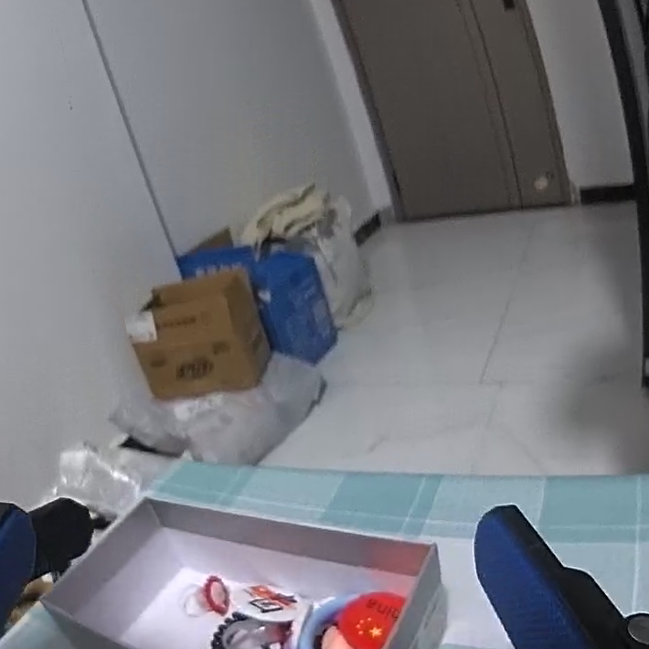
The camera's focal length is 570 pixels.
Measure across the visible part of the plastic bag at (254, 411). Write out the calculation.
Actual span ≈ 42.6 cm
Endpoints: (141, 442), (321, 393)
Span in pixels = √((321 - 141)² + (442 - 393)²) = 187 px
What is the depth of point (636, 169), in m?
0.75
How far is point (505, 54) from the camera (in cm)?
192.7
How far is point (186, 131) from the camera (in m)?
1.52
